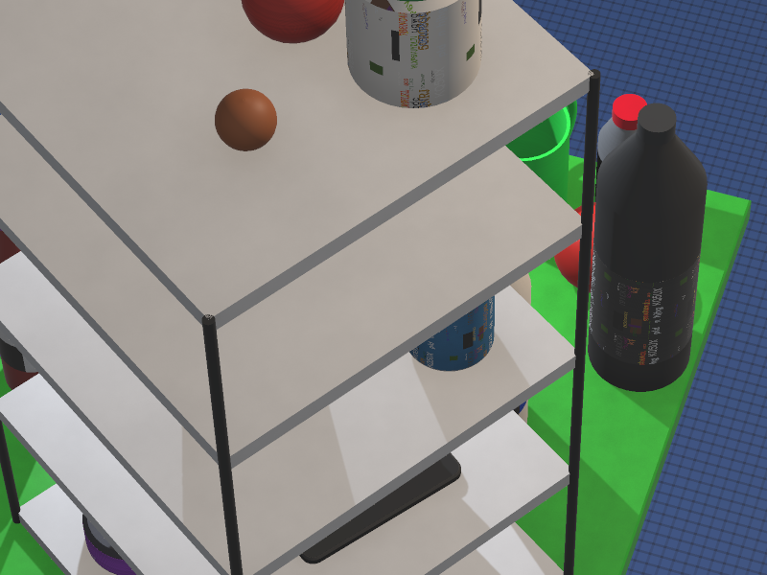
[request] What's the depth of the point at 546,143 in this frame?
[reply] 275 centimetres
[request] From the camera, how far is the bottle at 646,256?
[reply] 249 centimetres
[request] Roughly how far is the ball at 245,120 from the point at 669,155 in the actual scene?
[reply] 57 centimetres
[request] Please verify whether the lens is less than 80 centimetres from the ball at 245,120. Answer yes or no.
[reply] no
